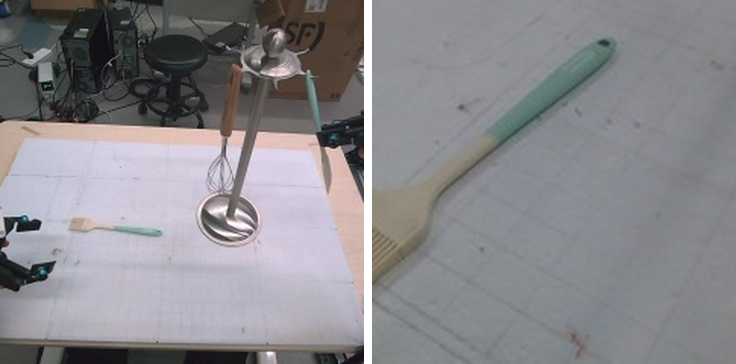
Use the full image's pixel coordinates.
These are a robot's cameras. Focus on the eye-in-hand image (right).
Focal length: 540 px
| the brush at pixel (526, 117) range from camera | 26.6 centimetres |
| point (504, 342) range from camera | 19.1 centimetres |
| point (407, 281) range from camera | 20.6 centimetres |
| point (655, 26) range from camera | 33.4 centimetres |
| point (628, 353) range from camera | 19.0 centimetres |
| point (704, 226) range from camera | 22.9 centimetres |
